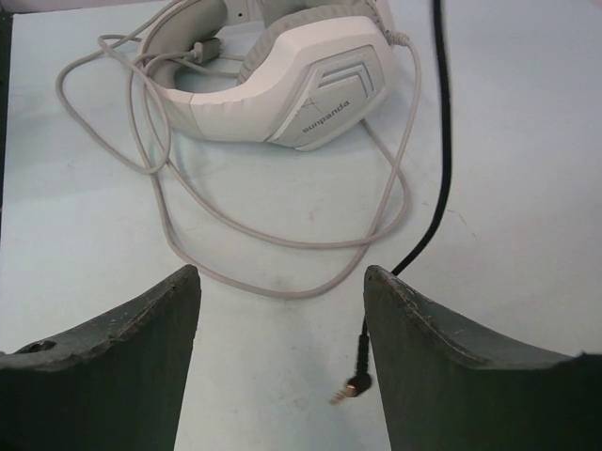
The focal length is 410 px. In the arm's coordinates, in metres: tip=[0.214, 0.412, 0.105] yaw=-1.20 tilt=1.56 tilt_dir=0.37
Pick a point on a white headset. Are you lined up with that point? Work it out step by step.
White headset: pixel (315, 77)
Going straight down, the gripper lands at: (271, 366)
Error right in the picture ≈ 0.023 m
Error up in the picture ≈ 0.158 m
Picture right, in the arm's axes = (cos(yaw), sin(yaw)) = (cos(-1.20), sin(-1.20)) = (0.362, -0.932)
Picture up, in the arm's axes = (-sin(yaw), cos(yaw)) = (0.932, 0.362)
Move = error right × picture right + error up × picture up = 0.023 × (0.362, -0.932) + 0.158 × (0.932, 0.362) = (0.156, 0.036) m
Goal = tip + move = (0.214, 0.412) + (0.156, 0.036) = (0.370, 0.448) m
Distance to move = √(0.156² + 0.036²) = 0.160 m
Lined up (within 0.02 m)? 0.160 ≥ 0.02, so no
